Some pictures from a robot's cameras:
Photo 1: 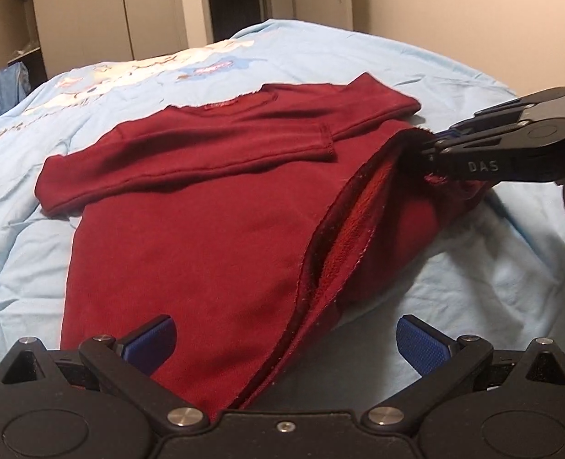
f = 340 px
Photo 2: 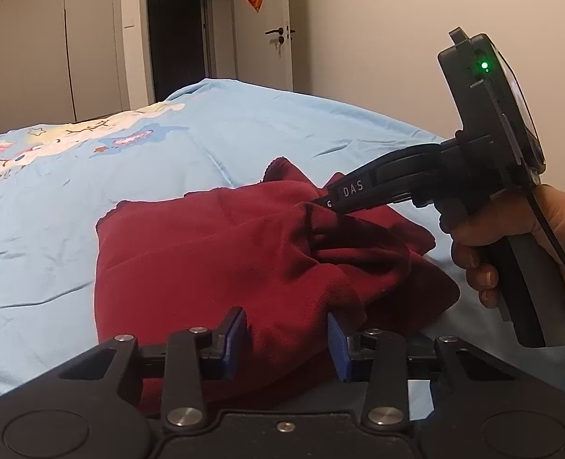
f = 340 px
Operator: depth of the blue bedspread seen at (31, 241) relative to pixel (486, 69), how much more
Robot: Roughly 222 millimetres.
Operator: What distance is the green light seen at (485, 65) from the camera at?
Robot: Roughly 132 millimetres.
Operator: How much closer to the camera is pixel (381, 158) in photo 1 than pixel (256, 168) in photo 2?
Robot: 299 millimetres.
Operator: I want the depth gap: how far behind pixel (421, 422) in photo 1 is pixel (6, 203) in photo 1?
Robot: Roughly 269 millimetres.
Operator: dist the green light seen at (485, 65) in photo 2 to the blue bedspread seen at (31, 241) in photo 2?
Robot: Roughly 484 millimetres.
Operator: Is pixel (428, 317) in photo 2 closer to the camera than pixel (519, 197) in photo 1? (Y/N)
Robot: Y.
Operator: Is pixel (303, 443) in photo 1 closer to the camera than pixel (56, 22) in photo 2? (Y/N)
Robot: Y.
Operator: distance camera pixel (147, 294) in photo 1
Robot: Roughly 205 millimetres.
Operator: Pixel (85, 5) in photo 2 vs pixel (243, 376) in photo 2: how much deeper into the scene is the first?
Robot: Roughly 1838 millimetres.
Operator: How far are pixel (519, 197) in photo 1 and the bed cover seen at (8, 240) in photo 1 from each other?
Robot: Roughly 488 millimetres.
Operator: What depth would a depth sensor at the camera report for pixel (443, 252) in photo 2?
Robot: Roughly 294 millimetres.
